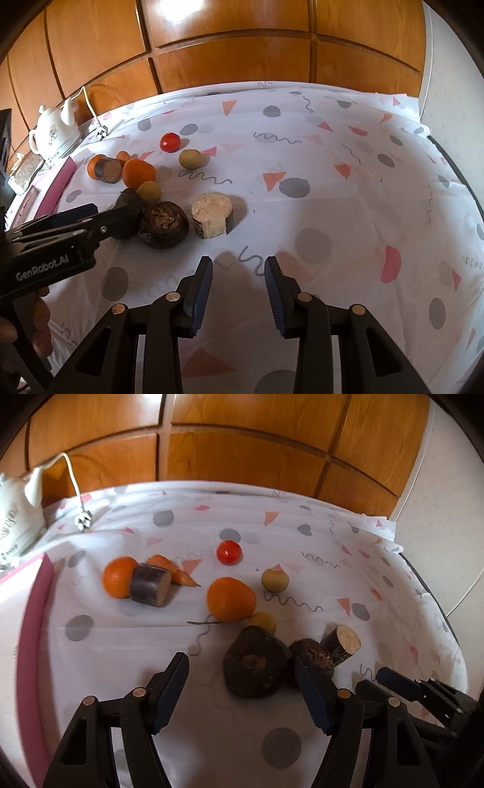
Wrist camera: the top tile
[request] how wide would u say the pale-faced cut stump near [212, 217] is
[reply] approx. 3.0 centimeters
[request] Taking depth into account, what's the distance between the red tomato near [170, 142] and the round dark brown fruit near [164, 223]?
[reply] approx. 14.2 centimeters
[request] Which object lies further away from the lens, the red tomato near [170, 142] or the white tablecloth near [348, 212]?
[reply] the red tomato
